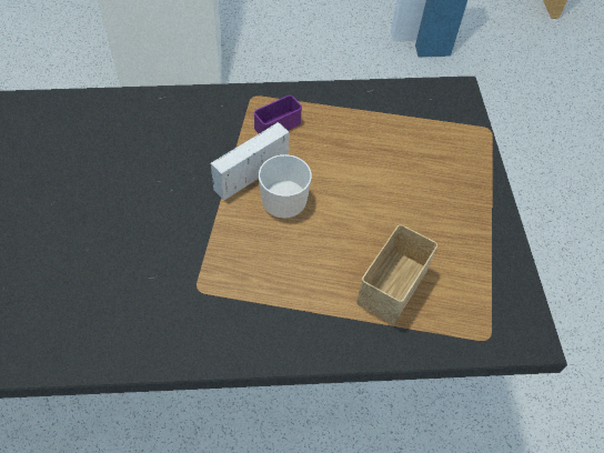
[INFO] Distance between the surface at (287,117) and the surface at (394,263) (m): 0.290
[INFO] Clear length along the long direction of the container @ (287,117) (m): 0.068
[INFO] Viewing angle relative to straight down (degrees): 35
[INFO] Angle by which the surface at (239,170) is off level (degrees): 89
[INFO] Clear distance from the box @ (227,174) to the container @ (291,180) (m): 0.018
